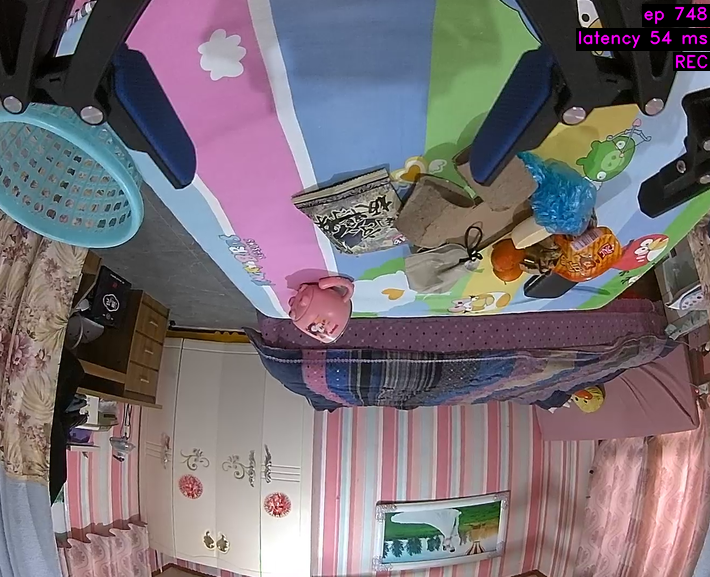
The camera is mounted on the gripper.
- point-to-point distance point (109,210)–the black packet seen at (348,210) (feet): 1.1
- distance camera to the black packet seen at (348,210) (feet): 1.0
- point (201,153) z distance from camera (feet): 0.8
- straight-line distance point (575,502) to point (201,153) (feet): 11.3
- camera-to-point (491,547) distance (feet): 7.7
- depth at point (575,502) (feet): 6.7
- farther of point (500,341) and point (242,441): point (242,441)
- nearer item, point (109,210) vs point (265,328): point (109,210)
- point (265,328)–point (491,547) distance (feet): 10.5
